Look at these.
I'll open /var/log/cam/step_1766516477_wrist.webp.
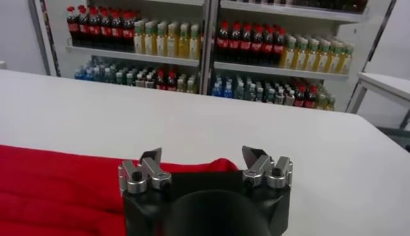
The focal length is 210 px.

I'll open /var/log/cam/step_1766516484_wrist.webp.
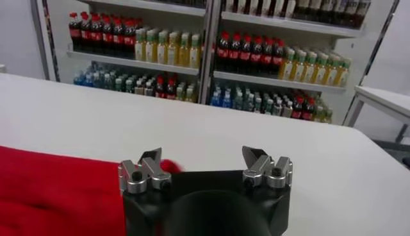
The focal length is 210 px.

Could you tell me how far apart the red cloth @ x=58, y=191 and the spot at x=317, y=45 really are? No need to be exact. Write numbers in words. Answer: one hundred eighty-three centimetres
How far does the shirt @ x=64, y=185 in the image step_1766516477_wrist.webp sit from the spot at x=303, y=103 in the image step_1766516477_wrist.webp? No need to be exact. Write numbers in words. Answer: one hundred forty-eight centimetres
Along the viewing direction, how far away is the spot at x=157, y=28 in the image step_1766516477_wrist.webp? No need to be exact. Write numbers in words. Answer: one hundred forty centimetres
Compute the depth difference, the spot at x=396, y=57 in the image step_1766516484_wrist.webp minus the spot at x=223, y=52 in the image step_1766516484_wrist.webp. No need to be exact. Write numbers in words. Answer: forty-nine centimetres
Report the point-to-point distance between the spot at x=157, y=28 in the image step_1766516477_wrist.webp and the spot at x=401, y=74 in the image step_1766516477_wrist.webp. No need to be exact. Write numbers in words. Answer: two hundred twenty centimetres
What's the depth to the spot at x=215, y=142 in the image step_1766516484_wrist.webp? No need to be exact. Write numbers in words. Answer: forty-six centimetres
